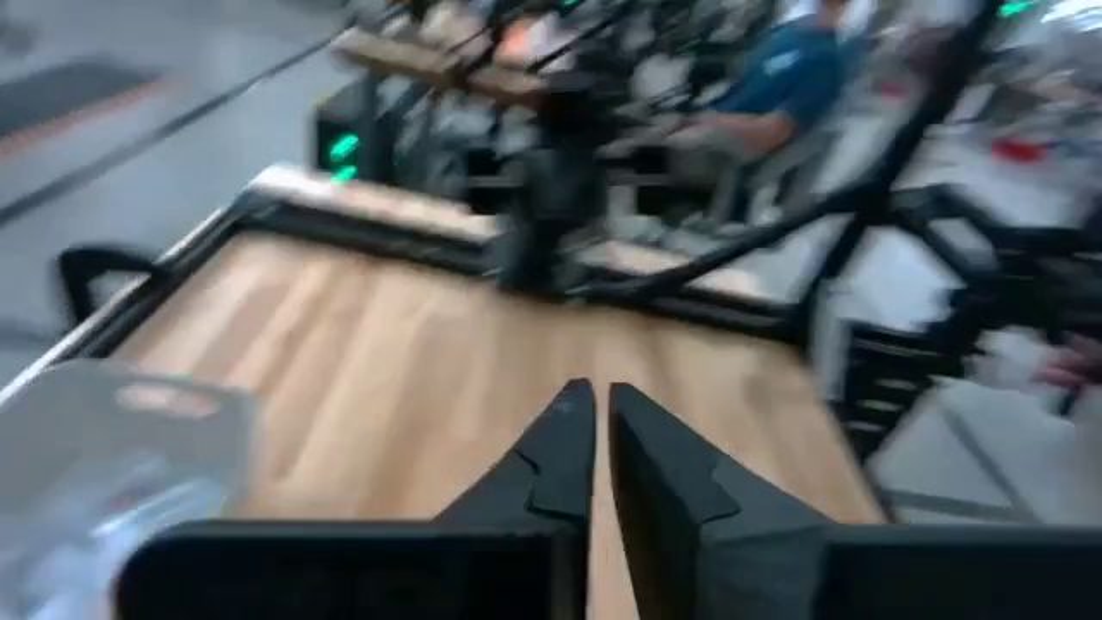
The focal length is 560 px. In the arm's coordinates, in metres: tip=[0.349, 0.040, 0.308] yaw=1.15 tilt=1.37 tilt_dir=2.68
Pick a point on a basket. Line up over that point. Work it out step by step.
Basket: at (104, 457)
Spot straight below the gripper: below the image
Error right in the image ≈ -0.281 m
Error up in the image ≈ 0.196 m
Image right, in the arm's axes = (cos(yaw), sin(yaw)) = (cos(1.15), sin(1.15)) = (0.408, 0.913)
Image up, in the arm's axes = (-sin(yaw), cos(yaw)) = (-0.913, 0.408)
Move = error right · image right + error up · image up = -0.281 · (0.408, 0.913) + 0.196 · (-0.913, 0.408) = (-0.294, -0.177) m
New position = tip + move = (0.349, 0.040) + (-0.294, -0.177) = (0.055, -0.137) m
Length of the move = √((-0.294)² + (-0.177)²) = 0.343 m
Already lined up (within 0.02 m)? 0.343 ≥ 0.02, so no
